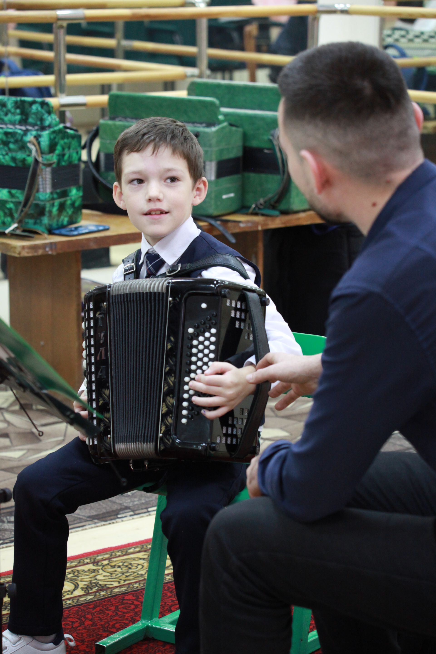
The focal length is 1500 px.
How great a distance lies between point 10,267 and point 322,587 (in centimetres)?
379

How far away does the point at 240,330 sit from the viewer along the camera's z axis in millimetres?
2859

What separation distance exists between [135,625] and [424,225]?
58.6 inches

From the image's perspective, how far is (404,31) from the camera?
10139 millimetres

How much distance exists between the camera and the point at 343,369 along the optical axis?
6.52 ft

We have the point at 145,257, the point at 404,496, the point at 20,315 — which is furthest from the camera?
the point at 20,315

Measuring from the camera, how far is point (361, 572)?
212cm

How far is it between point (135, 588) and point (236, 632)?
1.44 meters

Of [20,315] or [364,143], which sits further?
[20,315]

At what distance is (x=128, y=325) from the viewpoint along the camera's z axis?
2.93 m

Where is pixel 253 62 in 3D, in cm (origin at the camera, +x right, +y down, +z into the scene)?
(28, -207, 1173)

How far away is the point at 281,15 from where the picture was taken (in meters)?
7.02

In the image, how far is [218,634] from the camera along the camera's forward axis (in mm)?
2254

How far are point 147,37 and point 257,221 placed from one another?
733 centimetres

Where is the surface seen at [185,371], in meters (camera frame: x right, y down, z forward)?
(-0.06, 0.08, 2.82)

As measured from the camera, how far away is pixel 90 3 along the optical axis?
6.05 metres

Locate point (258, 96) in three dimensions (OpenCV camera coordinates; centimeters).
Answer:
(17, -94, 609)

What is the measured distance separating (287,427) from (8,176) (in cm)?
135

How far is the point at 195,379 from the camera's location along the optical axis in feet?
9.22

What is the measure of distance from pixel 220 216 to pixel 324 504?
3.82 metres

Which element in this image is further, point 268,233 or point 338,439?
point 268,233

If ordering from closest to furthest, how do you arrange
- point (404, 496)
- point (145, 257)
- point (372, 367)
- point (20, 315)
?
point (372, 367), point (404, 496), point (145, 257), point (20, 315)
